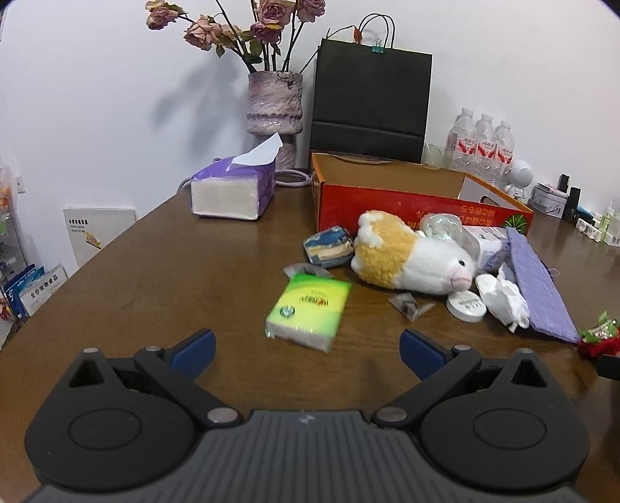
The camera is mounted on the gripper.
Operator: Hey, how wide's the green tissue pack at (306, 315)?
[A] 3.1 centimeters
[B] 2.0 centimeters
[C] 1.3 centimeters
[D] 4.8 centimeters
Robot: [D]
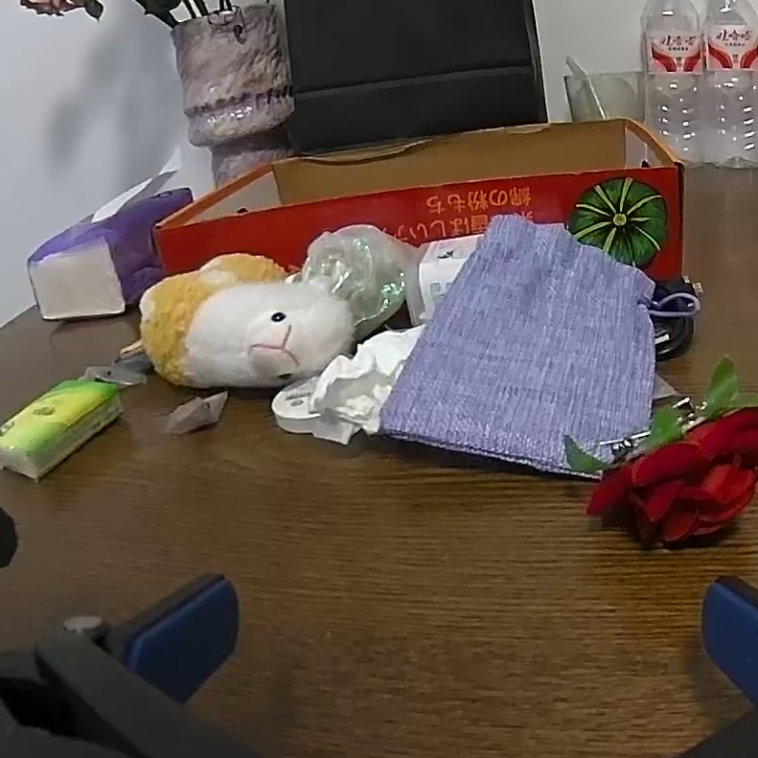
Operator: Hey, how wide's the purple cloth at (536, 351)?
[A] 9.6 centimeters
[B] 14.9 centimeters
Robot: [A]
